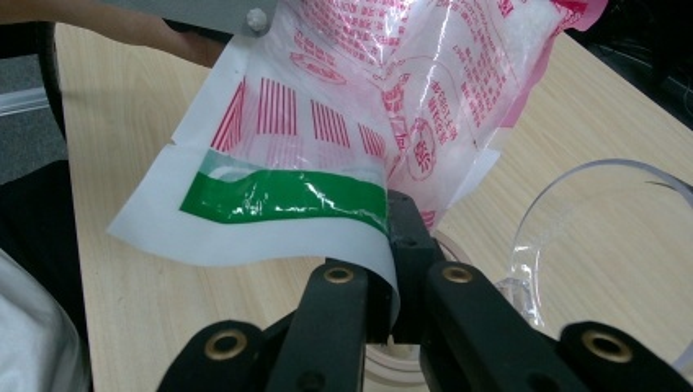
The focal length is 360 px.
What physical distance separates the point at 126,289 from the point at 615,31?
2.07 m

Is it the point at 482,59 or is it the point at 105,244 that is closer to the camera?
the point at 482,59

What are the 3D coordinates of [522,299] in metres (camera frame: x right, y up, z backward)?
(0.079, -0.046, -0.158)

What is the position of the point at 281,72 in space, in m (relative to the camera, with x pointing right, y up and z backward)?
(-0.020, 0.038, -0.109)

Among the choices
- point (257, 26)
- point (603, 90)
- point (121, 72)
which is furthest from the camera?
point (603, 90)

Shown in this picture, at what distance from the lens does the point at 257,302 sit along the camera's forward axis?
251mm

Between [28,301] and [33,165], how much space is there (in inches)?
40.29

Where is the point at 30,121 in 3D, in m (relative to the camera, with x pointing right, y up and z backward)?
(-1.007, 0.236, -1.125)

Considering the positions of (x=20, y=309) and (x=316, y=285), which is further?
(x=20, y=309)

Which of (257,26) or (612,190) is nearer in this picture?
(257,26)

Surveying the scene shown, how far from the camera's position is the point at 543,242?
0.16 m

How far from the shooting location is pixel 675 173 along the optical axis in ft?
1.17

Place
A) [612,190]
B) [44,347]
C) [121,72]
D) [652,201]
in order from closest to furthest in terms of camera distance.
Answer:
[612,190], [44,347], [652,201], [121,72]

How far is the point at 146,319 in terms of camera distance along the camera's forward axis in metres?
0.24

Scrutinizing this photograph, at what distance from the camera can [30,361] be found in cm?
25.5

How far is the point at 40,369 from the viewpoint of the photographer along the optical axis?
0.26 m

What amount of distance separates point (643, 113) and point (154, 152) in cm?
51.8

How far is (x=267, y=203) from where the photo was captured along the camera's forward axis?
9.8cm

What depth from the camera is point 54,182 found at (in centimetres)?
38.3

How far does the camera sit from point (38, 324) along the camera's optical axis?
271mm

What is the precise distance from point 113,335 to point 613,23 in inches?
80.96

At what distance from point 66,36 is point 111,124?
0.520 ft

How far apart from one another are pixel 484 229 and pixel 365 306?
0.856 ft
